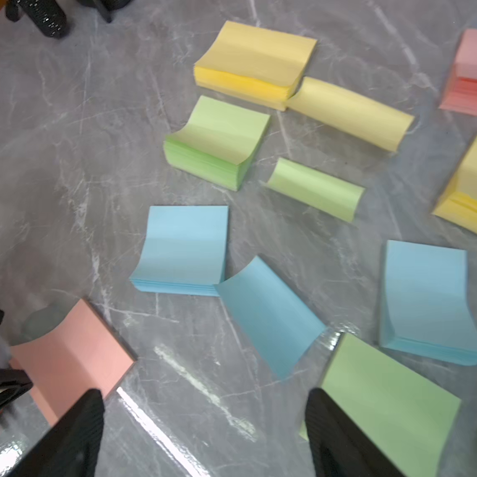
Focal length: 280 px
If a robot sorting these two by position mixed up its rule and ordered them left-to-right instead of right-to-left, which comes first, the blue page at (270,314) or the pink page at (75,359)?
The pink page.
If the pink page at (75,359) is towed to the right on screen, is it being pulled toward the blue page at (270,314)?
Yes.
